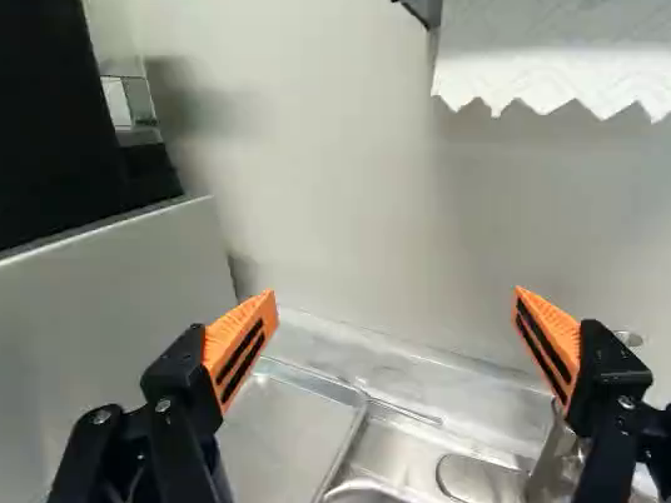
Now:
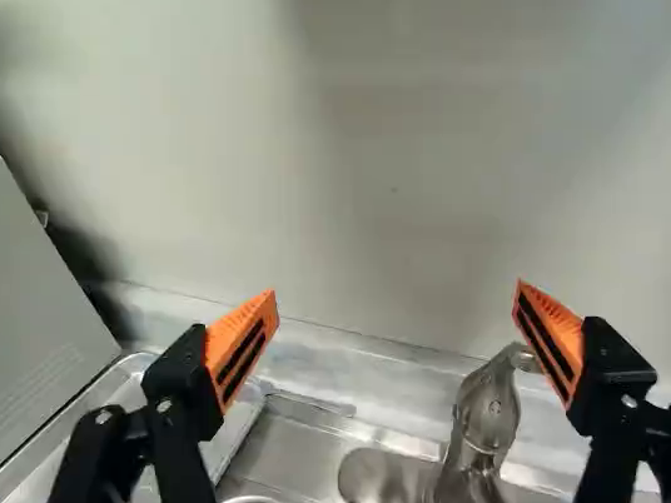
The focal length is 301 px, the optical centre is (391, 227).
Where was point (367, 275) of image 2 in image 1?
[465, 300]
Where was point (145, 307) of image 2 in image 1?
hidden
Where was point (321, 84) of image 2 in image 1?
[453, 160]
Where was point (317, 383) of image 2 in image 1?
[408, 396]
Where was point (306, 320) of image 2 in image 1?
[403, 338]
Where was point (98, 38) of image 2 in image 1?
[295, 123]
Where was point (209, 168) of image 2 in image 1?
[354, 212]
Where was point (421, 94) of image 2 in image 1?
[526, 169]
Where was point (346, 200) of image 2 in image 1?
[457, 240]
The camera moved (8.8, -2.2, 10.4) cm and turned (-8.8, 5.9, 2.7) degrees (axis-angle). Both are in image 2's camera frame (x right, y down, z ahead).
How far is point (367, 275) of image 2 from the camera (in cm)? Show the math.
In image 1: (465, 300)
Lens distortion: small
Corrected for the turn = (465, 300) rotated by (8.8, -5.9, -2.7) degrees = (434, 249)
Parallax in x = 434 - 367 = 67 px
Pixels from centre = 434 - 391 = 43 px
Depth = (focal length · move right - pixels from centre · move ahead) / parallax = (301 · 8.8 - 43 · 10.4) / 67 = (2648.8 - 447.2) / 67 = 2201.6 / 67 = 32.9 cm
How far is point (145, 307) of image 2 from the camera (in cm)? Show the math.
In image 1: hidden, so can't triangulate
Estimated depth ≈ 43.1 cm
